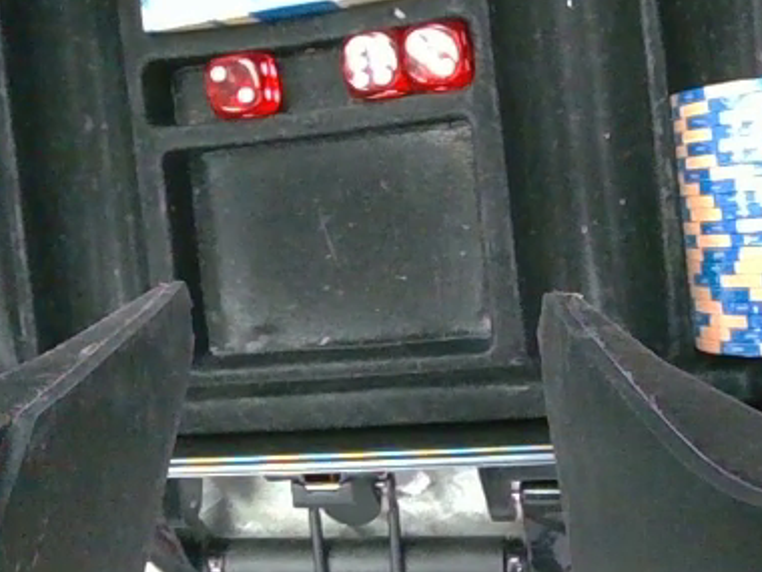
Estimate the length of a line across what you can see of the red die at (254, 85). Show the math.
Actual size ≈ 2.2 cm
Endpoints: (205, 85), (281, 85)
Apparent size = 281 - 205 = 76 px
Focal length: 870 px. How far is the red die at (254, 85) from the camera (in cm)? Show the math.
Depth = focal length · actual size / apparent size = 870 · 2.2 / 76 = 25.2 cm
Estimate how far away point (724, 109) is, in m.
0.212
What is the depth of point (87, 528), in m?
0.101
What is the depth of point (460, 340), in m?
0.259
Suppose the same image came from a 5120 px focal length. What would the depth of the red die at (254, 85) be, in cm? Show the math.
Depth = focal length · actual size / apparent size = 5120 · 2.2 / 76 = 148.2 cm
